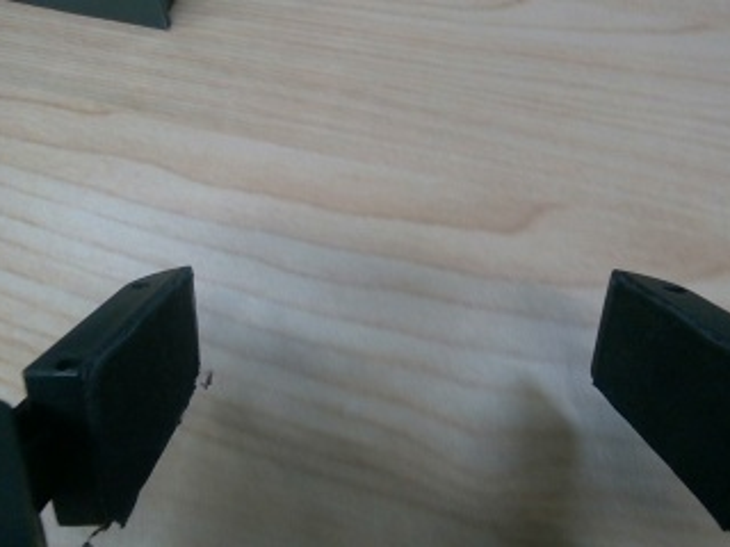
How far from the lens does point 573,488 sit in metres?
0.102

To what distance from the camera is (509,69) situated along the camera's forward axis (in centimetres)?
16.5

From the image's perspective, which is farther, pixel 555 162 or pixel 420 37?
pixel 420 37

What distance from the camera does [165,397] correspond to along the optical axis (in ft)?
0.254

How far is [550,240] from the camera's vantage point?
0.132 meters

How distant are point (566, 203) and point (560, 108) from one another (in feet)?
0.125

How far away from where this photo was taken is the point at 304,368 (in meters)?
0.112

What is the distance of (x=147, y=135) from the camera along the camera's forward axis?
0.477 ft

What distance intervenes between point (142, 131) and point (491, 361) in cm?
11.9

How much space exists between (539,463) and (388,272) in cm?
5.4

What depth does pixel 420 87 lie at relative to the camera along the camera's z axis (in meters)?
0.160

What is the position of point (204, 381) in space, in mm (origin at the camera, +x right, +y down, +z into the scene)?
(-36, 24, 109)

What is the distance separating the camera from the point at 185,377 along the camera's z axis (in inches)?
3.33

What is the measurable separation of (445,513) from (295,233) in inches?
2.93

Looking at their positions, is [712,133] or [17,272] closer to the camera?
[17,272]

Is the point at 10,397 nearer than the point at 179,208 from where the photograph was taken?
Yes

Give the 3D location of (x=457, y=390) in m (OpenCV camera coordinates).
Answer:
(0.020, 0.026, 0.111)
